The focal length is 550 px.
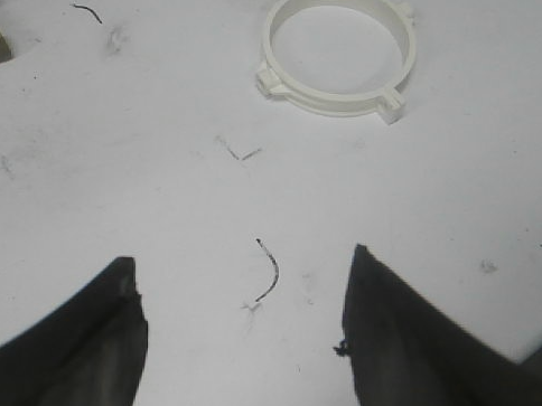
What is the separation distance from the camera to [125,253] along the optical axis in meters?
0.356

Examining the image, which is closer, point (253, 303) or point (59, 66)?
point (253, 303)

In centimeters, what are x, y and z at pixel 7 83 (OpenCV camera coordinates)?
(-20.2, -9.2, 41.1)

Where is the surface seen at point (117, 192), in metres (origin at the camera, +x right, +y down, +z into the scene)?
(-0.106, -0.007, 0.375)

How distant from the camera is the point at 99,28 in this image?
1.440 feet

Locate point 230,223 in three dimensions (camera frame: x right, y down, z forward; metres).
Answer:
(-0.027, 0.013, 0.368)

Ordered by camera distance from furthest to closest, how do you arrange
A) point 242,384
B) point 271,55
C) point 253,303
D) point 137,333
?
1. point 271,55
2. point 253,303
3. point 242,384
4. point 137,333

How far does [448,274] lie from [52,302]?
24.9cm

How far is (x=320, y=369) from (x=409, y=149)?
168 mm

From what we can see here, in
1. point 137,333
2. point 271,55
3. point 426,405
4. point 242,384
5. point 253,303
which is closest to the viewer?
point 426,405

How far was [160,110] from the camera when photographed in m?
0.406

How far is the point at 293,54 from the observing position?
17.05 inches

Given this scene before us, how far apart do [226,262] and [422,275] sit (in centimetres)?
12.5

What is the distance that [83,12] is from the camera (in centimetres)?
44.6

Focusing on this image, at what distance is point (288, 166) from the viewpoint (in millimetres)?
389

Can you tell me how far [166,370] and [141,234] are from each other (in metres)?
0.089

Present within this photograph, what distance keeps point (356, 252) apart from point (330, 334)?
0.228 meters

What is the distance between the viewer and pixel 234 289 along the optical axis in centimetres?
34.9

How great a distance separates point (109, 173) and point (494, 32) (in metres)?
0.325

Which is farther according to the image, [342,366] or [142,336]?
[342,366]

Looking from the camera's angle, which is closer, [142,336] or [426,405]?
[426,405]

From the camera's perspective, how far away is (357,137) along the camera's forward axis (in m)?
0.401

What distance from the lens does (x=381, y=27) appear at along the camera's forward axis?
450 mm
